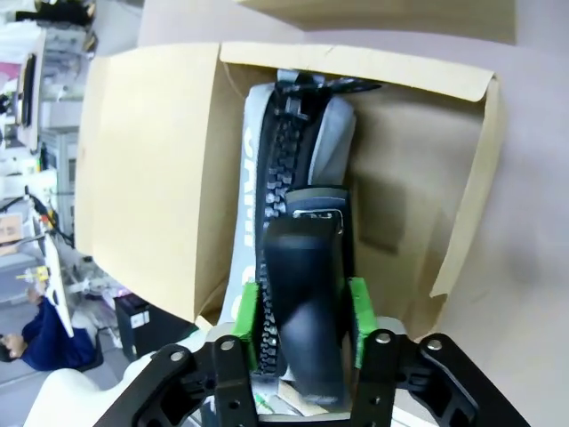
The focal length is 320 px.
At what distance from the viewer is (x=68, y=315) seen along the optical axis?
1.59 m

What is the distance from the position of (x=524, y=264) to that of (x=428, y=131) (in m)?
0.12

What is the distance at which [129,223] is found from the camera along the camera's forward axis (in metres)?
0.30

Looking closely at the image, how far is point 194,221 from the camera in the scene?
255mm

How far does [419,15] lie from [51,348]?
2.56 meters

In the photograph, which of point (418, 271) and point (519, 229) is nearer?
point (519, 229)

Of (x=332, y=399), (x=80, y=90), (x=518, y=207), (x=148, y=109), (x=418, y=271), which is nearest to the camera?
(x=332, y=399)

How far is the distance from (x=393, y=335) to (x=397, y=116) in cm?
17.3

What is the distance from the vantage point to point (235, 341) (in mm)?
104

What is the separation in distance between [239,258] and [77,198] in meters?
0.24

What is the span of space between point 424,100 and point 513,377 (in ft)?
0.73

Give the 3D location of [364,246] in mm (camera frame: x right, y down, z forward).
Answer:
(65, 22, 258)

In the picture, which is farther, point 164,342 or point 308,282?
point 164,342

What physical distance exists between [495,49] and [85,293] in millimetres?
2336

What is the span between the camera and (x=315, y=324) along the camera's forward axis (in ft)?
0.41

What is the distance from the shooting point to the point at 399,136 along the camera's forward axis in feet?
0.73

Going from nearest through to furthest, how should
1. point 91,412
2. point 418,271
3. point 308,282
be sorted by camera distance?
point 308,282, point 418,271, point 91,412

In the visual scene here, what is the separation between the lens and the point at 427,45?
19.6cm

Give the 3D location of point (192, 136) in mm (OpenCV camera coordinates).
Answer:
(-70, -64, 238)

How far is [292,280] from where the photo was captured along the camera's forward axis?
0.388 ft

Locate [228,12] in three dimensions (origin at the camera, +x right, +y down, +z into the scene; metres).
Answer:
(-0.062, -0.232, 0.310)

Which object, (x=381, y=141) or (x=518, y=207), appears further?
(x=381, y=141)

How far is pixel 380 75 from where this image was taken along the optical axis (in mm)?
140
